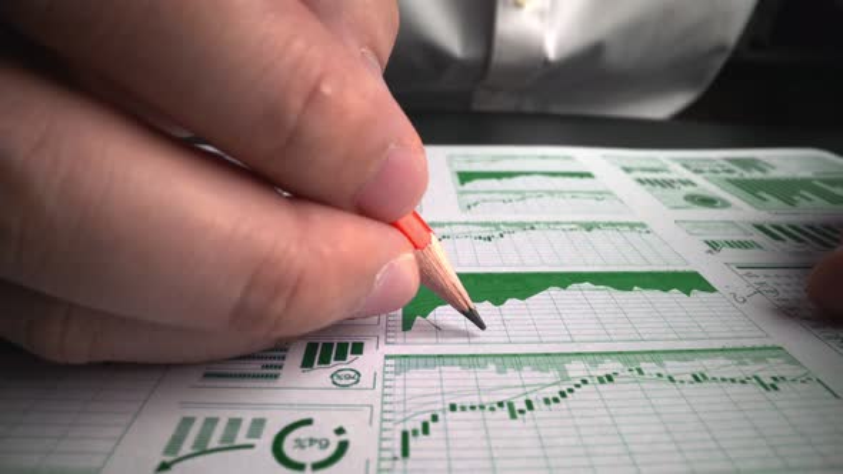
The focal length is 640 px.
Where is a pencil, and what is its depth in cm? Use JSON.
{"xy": [437, 267], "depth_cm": 12.4}
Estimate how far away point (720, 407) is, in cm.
11.1
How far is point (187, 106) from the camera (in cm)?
9.5
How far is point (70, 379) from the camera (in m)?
0.11
